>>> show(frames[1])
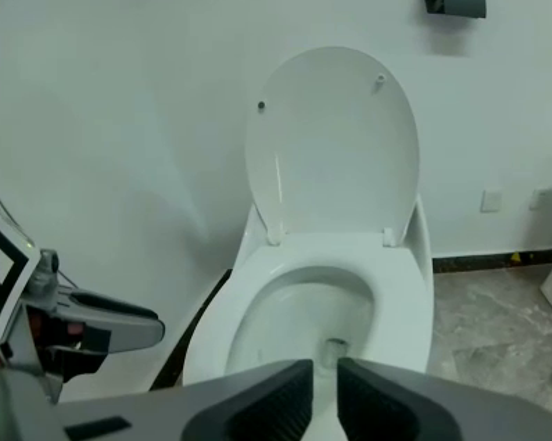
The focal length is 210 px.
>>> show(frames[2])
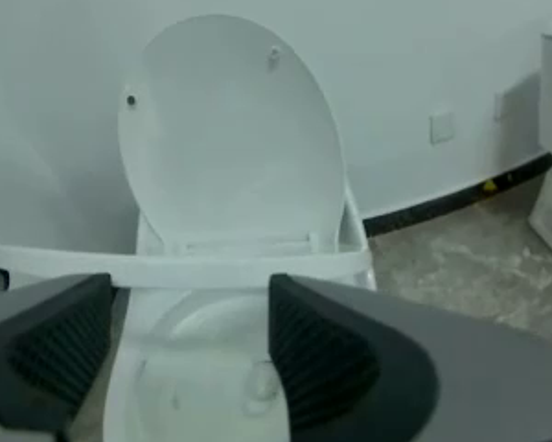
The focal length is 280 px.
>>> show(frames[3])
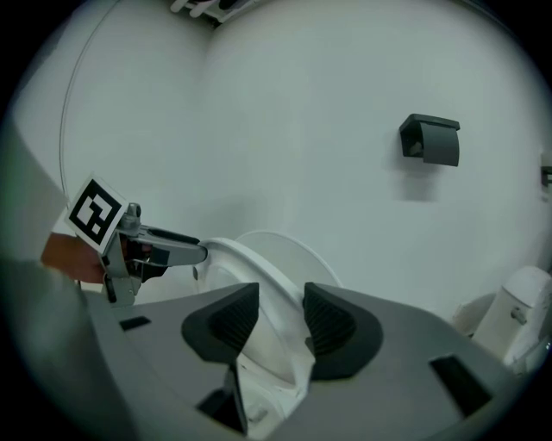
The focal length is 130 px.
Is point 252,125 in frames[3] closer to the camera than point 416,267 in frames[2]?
Yes
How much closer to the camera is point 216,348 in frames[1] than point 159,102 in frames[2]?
0.093 m
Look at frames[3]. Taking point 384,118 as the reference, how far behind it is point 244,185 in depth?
0.278 m
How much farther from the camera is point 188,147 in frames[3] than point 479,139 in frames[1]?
0.139 m
